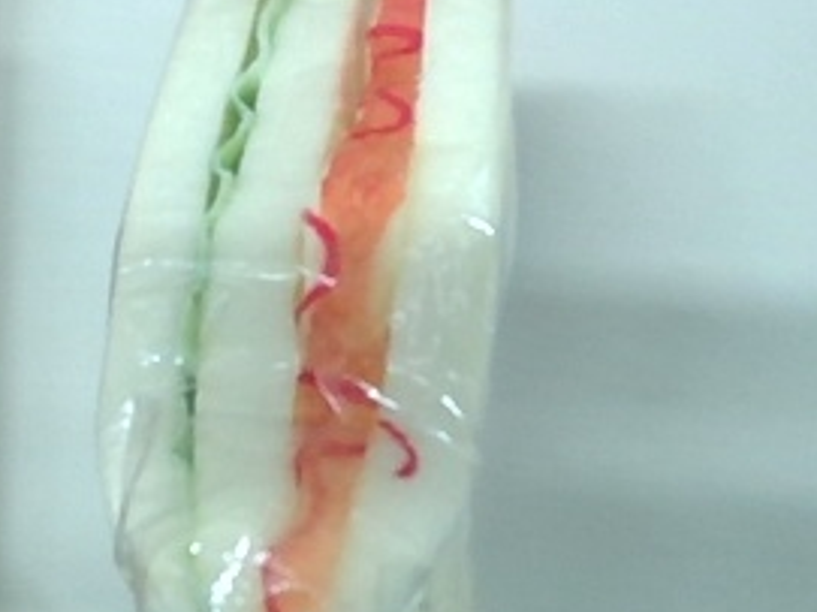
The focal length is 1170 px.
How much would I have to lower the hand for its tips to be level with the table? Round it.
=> 15 cm
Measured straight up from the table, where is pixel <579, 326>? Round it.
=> 0 cm
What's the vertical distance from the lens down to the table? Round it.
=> 31 cm
